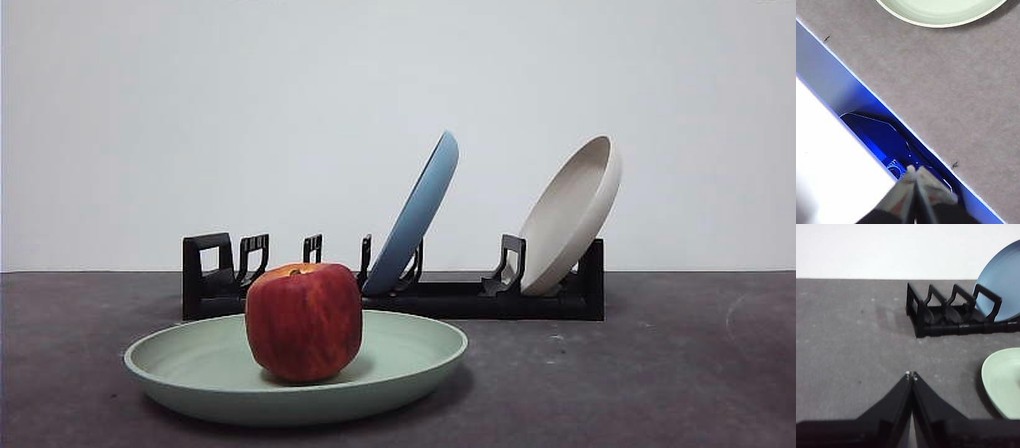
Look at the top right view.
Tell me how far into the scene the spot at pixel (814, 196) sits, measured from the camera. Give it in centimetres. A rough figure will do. 39
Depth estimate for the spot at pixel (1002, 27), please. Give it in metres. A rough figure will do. 0.38
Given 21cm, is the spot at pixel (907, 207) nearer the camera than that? yep
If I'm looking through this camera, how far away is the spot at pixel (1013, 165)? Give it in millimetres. 359
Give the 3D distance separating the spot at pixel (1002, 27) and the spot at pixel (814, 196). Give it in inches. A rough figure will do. 11
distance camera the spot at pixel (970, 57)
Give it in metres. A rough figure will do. 0.39
